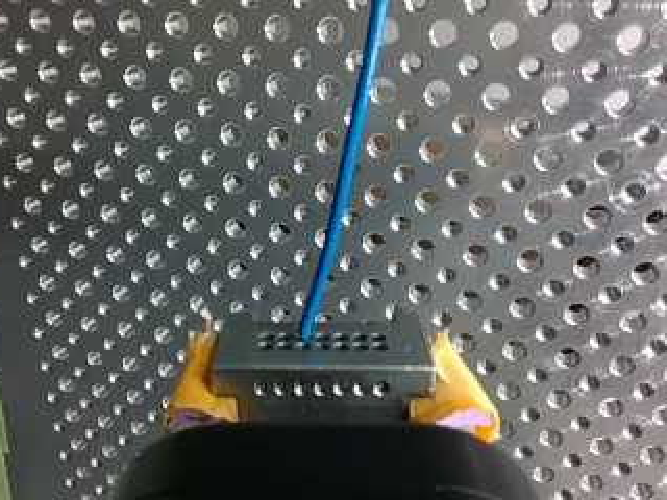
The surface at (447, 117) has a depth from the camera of 231 mm.
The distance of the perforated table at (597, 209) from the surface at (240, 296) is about 150 mm.
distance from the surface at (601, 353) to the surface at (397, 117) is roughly 123 mm
